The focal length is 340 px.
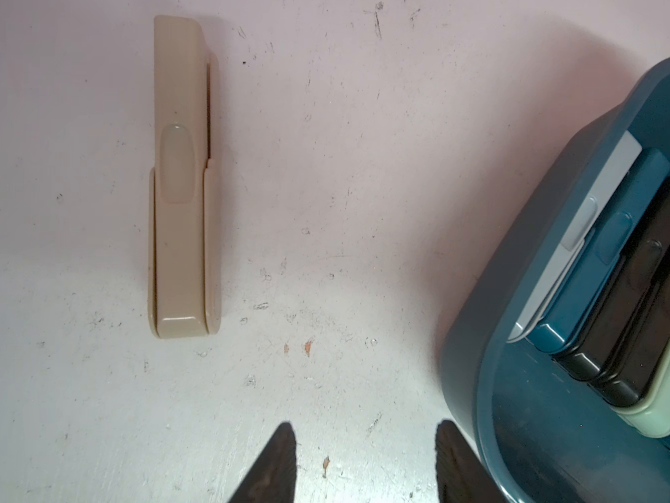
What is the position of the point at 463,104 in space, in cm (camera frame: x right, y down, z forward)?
(8.9, -9.4, 22.4)

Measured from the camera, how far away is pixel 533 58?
23.7 centimetres

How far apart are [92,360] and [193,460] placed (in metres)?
0.070

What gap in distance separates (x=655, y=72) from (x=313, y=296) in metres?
0.218

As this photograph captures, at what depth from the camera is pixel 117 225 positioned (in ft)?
0.608

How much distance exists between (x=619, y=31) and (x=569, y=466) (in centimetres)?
31.0

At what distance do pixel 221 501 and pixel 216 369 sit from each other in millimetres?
64

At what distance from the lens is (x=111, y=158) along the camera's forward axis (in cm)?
18.8

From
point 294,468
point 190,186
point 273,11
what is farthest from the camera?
point 273,11

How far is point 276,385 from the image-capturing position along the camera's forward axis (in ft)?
0.623

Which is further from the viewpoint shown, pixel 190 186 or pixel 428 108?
pixel 428 108

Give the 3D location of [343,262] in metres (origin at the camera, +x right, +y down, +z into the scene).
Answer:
(0.006, 0.006, 0.202)

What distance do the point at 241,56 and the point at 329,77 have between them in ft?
0.172

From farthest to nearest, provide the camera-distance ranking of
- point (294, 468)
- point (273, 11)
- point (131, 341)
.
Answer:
point (273, 11) > point (131, 341) > point (294, 468)

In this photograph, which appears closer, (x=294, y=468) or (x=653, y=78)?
(x=294, y=468)

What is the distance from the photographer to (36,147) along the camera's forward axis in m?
0.183

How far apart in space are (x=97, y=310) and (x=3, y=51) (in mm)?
133

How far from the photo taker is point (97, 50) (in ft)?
0.630

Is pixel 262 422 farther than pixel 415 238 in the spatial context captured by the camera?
No

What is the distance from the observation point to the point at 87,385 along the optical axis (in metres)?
0.177

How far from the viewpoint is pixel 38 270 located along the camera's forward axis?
0.178m

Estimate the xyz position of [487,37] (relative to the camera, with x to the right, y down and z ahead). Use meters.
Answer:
(0.109, -0.143, 0.232)

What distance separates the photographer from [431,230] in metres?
0.212
